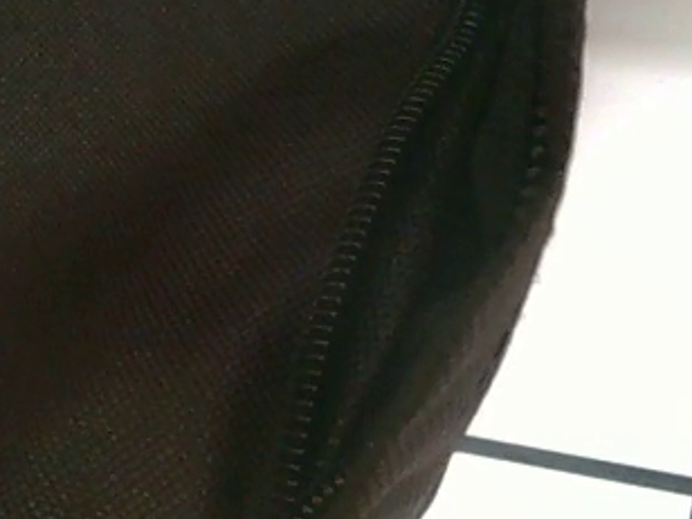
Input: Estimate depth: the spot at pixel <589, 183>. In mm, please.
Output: 167 mm from the camera.
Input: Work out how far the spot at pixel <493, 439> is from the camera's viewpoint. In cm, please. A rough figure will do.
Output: The camera is 18 cm from the spot at pixel <493, 439>.
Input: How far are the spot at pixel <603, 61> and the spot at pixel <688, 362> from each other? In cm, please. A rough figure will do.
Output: Just about 6 cm.
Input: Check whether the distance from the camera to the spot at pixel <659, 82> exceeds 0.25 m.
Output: no
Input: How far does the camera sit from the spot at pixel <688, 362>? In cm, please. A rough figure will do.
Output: 17 cm.
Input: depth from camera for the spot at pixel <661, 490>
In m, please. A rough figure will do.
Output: Estimated at 0.18 m.
